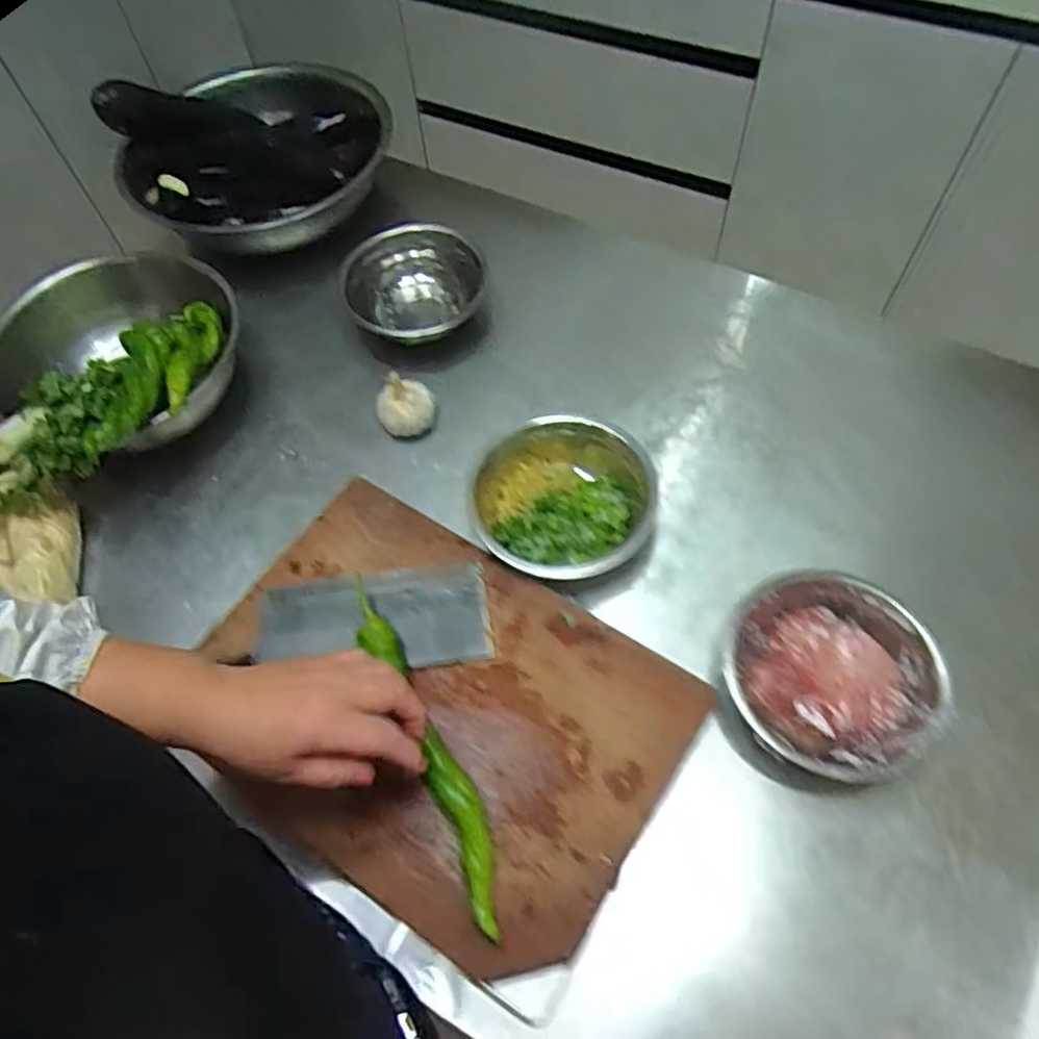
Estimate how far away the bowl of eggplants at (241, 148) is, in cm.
95.6
